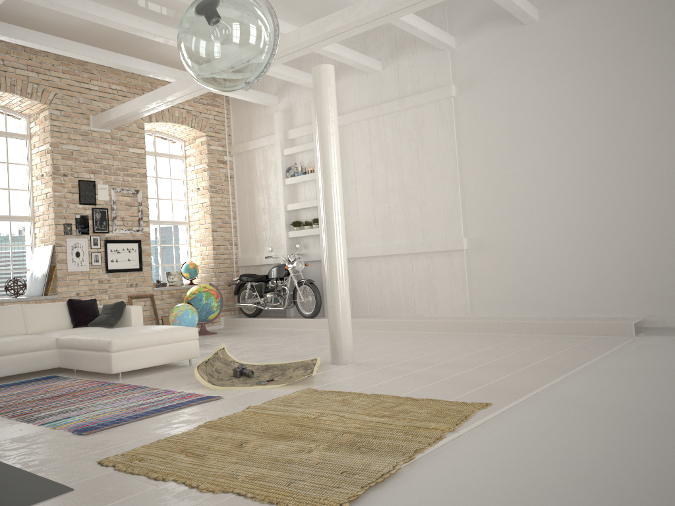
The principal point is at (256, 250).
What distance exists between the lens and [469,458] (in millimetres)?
2954

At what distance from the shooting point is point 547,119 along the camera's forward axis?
25.4ft

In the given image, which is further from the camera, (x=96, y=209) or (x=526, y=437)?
(x=96, y=209)

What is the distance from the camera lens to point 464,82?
851cm

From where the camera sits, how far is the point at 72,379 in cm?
610

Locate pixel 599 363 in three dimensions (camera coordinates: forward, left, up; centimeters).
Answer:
(532, -311, -103)

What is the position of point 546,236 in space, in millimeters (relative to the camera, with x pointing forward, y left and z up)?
(7759, -3833, 173)

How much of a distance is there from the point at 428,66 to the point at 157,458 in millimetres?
7559

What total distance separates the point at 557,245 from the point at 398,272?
2359 mm

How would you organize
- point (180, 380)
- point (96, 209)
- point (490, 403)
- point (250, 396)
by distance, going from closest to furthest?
point (490, 403), point (250, 396), point (180, 380), point (96, 209)

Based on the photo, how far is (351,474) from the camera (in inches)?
108

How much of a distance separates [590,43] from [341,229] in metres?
4.31

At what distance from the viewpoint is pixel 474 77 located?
8405 millimetres

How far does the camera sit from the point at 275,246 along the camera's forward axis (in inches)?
434

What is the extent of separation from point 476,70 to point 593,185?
2.29m

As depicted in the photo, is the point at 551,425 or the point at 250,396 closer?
the point at 551,425

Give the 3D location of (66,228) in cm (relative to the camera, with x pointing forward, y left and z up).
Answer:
(901, 291, 32)

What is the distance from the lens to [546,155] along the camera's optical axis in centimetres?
775

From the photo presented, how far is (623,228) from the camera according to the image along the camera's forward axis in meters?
7.16

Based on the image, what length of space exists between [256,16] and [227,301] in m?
8.79

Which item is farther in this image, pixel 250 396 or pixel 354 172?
pixel 354 172

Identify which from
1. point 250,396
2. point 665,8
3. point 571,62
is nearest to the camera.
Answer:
point 250,396

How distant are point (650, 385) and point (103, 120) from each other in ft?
25.7
